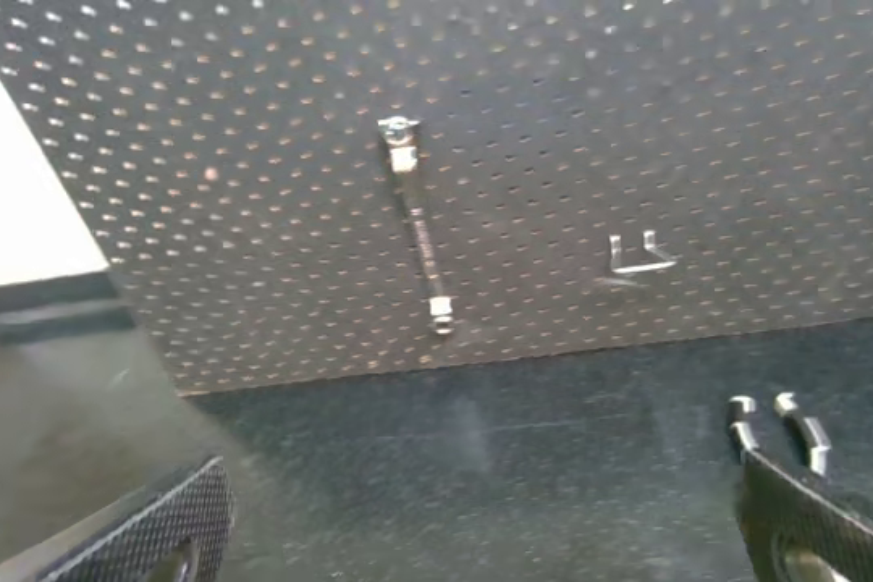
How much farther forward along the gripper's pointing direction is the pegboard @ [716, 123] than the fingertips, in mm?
339 millimeters ahead.

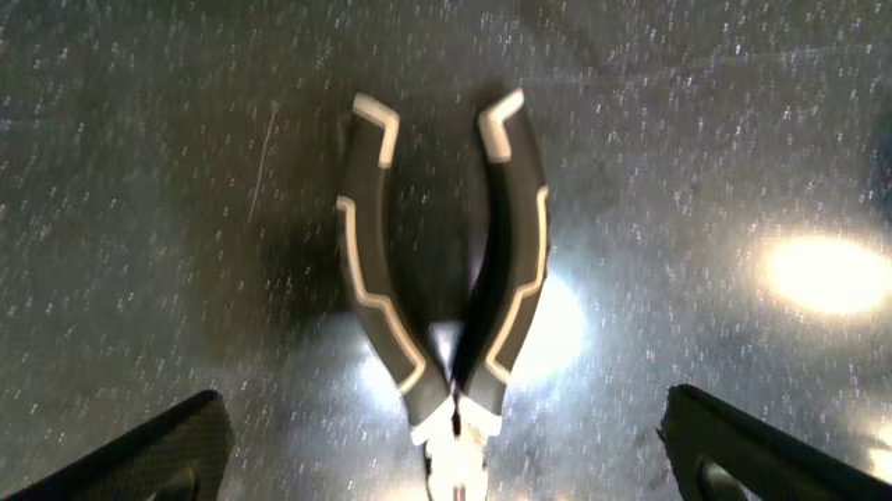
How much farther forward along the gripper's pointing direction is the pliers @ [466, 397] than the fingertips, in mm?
28 millimeters ahead.

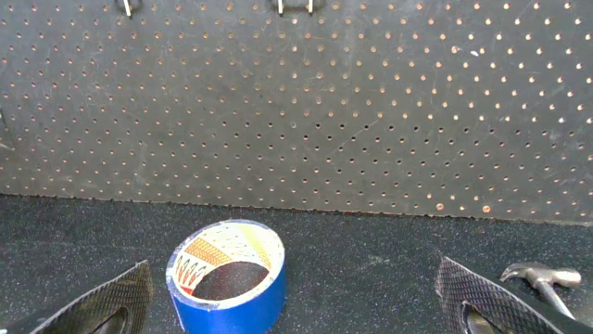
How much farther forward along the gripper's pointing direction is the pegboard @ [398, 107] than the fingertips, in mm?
230 millimeters ahead.

